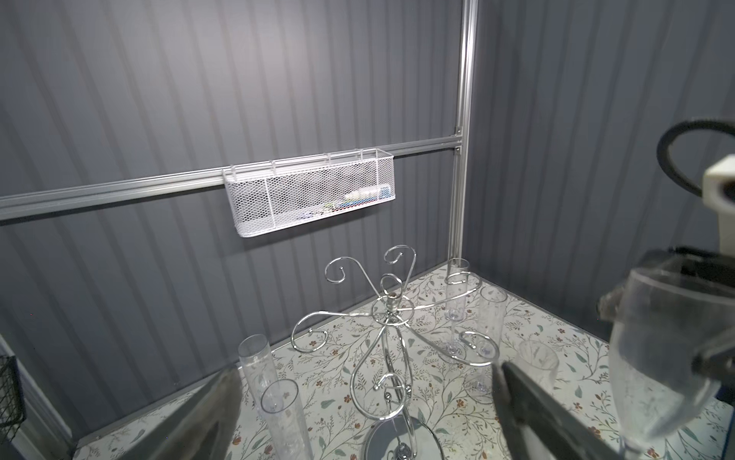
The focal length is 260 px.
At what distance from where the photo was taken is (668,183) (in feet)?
1.78

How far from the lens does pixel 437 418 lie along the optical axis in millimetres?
526

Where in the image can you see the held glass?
(652, 358)

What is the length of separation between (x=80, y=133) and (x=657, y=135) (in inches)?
43.75

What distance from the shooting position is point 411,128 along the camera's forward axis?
2.689 feet

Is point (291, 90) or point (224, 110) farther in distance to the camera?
point (291, 90)

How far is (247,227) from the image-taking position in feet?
1.69

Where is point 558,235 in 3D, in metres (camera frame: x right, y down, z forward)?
(0.555, 0.015, 0.748)

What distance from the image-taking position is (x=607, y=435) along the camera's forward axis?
47.4 centimetres

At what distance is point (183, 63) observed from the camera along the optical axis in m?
0.49

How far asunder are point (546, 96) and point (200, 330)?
3.489 feet

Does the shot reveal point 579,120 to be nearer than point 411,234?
Yes

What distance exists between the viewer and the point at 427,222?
0.98 m

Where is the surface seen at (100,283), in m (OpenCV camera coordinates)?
(-0.532, 0.098, 0.510)

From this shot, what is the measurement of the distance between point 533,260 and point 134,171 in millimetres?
1058

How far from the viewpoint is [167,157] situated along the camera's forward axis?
516 mm

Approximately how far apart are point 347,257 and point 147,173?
51.2 cm

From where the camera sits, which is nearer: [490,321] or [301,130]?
[490,321]
